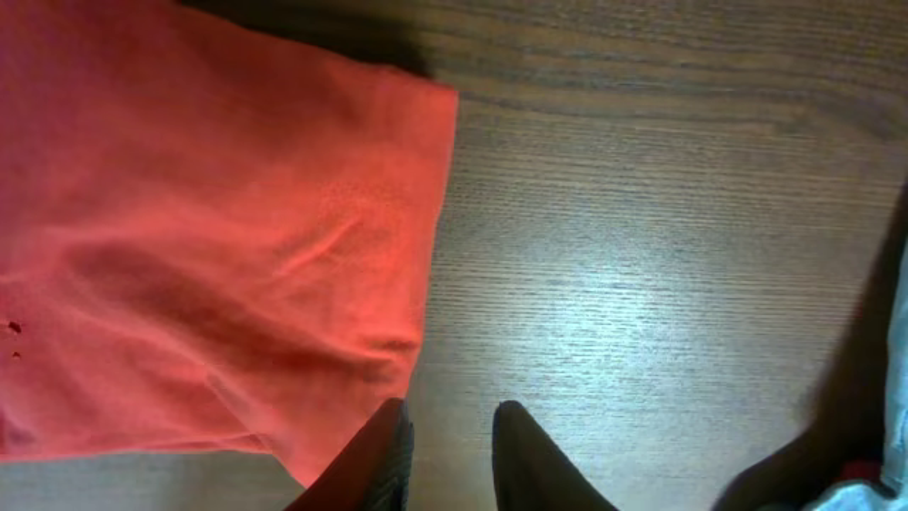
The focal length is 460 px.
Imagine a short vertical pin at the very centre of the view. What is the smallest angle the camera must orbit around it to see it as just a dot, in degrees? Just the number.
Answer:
25
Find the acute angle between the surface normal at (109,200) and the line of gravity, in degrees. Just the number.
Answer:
6
